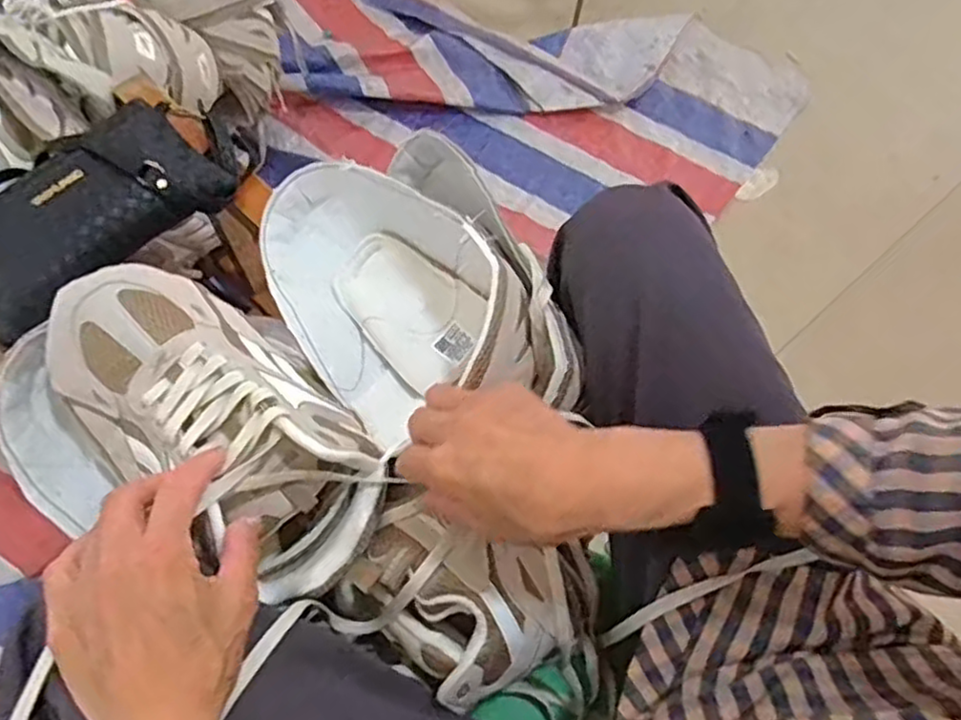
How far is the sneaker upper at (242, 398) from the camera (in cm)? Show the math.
Edge pixels: (62, 289), (361, 549)
Physical span ≈ 24.5 cm
Span in pixels = √((361 - 62)² + (549 - 289)²) = 396 px
Focal length ≈ 710 px
Distance = focal length × physical span / span in pixels = 710 × 24.5 / 396 = 43.9 cm
